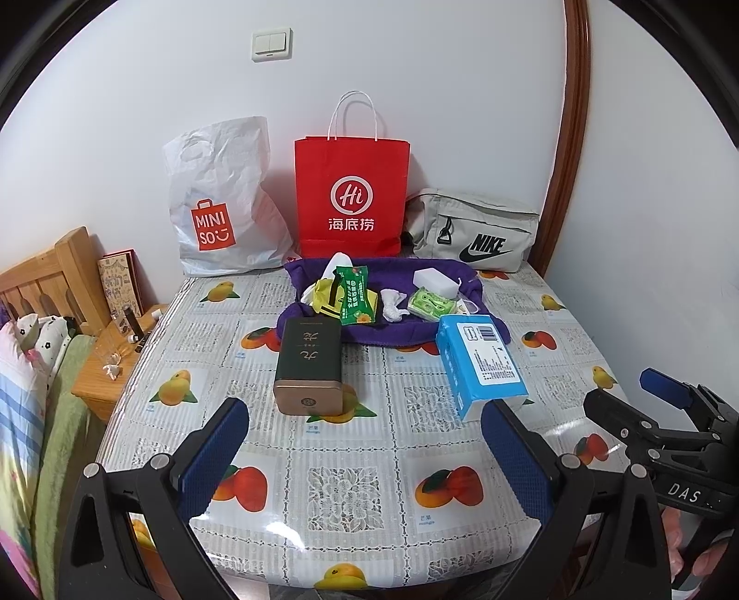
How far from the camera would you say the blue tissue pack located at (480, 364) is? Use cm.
~34.8cm
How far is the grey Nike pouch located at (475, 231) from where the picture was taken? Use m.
~0.593m
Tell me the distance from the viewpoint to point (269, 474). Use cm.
~27.5cm
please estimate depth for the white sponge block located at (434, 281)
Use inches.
~20.3in
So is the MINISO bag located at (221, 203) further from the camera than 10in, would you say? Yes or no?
yes
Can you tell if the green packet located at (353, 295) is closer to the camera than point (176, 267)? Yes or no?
yes
